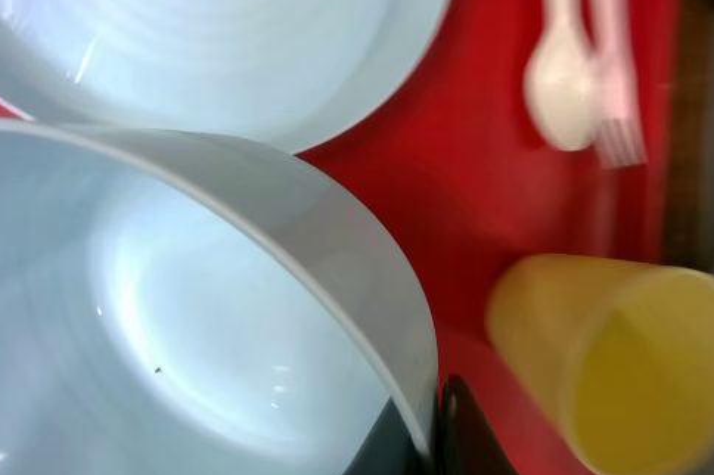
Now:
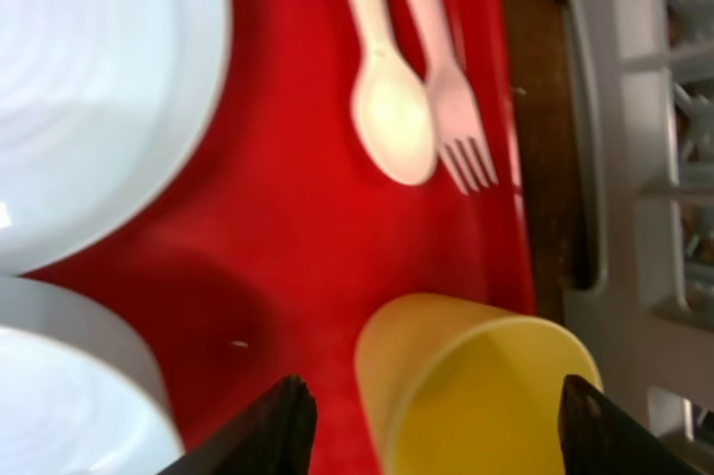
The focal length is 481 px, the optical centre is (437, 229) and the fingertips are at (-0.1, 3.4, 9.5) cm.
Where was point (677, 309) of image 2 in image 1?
out of view
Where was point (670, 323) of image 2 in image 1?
out of view
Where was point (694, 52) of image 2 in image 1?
out of view
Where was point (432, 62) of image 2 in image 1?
[608, 43]
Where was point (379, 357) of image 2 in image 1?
[534, 309]
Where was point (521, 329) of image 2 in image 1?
[681, 283]
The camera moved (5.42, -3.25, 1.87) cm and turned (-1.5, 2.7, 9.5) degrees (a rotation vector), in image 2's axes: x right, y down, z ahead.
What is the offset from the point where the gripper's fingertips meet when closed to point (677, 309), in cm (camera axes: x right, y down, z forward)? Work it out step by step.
Same point in image 1: out of view, so can't triangulate
Depth by eye ≈ 19.9 cm
Right of the camera ≈ 10.1 cm
Down from the camera ≈ 3.3 cm
From the fingertips = (right, down, depth) − fingertips = (10.1, 3.3, 19.9) − (-0.1, 3.4, 9.5) = (10.2, -0.1, 10.4) cm
Between the fingers? no
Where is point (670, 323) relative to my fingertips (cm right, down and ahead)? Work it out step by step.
Same point in image 1: out of view, so can't triangulate
Depth by eye ≈ 19.6 cm
Right of the camera = (x − centre x) × depth / focal length = (670 − 437) × 19.6 / 481 = 9.5 cm
Down from the camera = (y − centre y) × depth / focal length = (323 − 229) × 19.6 / 481 = 3.8 cm
From the fingertips = (right, down, depth) − fingertips = (9.5, 3.8, 19.6) − (-0.1, 3.4, 9.5) = (9.6, 0.4, 10.1) cm
Between the fingers? no
